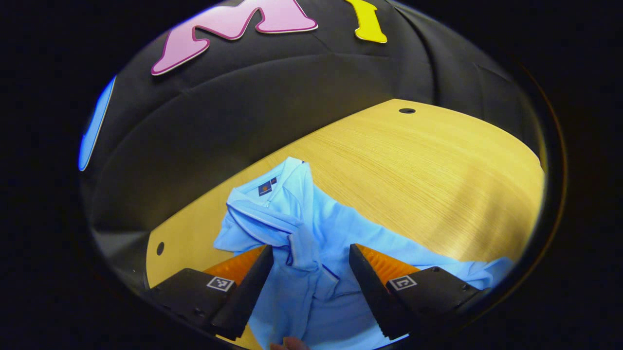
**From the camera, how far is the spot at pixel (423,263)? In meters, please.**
Roughly 0.097 meters.

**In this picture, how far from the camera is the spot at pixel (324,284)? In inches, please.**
Roughly 4.5 inches from the viewpoint.

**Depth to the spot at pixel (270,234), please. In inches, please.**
Approximately 7.1 inches.

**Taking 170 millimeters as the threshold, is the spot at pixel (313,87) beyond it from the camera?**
Yes.

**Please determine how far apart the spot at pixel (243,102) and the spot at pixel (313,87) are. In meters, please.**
Looks like 0.160 meters.

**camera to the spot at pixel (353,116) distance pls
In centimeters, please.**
I'd estimate 41.3 centimeters.

